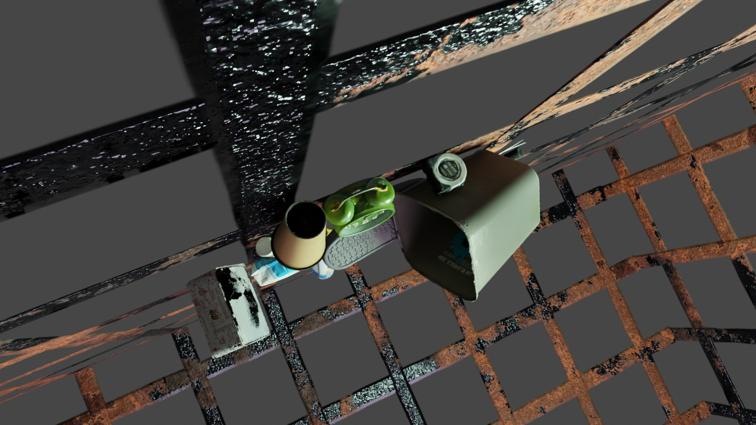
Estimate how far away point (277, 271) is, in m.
1.24
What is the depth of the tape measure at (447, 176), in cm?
91.9
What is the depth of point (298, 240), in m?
0.80
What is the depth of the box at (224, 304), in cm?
122.8
